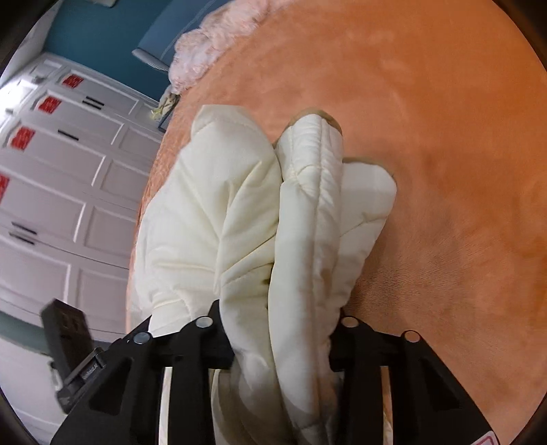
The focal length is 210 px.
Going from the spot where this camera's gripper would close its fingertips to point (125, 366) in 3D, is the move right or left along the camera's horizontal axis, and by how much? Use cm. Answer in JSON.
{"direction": "left", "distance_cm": 5.4}

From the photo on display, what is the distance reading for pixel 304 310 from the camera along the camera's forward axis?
0.229 ft

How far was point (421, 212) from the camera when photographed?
121 mm

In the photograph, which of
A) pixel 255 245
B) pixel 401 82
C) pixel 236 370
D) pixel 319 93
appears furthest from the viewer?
pixel 319 93

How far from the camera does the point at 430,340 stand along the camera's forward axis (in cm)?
9.0

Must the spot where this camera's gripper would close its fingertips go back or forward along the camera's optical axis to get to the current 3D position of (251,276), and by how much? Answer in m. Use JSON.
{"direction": "back", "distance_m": 0.041}

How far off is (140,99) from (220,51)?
1.225 meters

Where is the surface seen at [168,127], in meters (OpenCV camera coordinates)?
(-0.560, -0.542, 0.921)

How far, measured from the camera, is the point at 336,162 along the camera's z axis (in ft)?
0.295

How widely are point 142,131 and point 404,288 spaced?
1.997m

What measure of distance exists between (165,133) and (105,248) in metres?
0.764

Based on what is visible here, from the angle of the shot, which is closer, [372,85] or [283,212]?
[283,212]

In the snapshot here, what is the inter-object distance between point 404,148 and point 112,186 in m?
1.563

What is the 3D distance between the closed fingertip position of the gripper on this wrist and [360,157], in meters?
0.131

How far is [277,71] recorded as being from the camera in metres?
0.333

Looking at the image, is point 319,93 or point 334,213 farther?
point 319,93

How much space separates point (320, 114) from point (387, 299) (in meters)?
0.120

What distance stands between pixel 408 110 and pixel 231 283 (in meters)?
0.201

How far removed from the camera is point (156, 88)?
142.9 centimetres

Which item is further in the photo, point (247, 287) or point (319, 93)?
point (319, 93)

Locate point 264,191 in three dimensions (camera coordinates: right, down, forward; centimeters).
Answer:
(-0.5, -1.9, 10.4)

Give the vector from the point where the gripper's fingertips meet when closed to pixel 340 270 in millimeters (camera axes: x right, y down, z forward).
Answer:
(30, -18, -36)

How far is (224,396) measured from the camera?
0.219 ft

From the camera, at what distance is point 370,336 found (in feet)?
0.231

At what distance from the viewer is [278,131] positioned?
256mm

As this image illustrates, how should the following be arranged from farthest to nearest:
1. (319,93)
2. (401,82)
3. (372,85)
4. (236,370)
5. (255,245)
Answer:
(319,93) > (372,85) > (401,82) > (255,245) > (236,370)

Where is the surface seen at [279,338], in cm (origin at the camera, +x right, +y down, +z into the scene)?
(0.2, 3.8, 6.8)
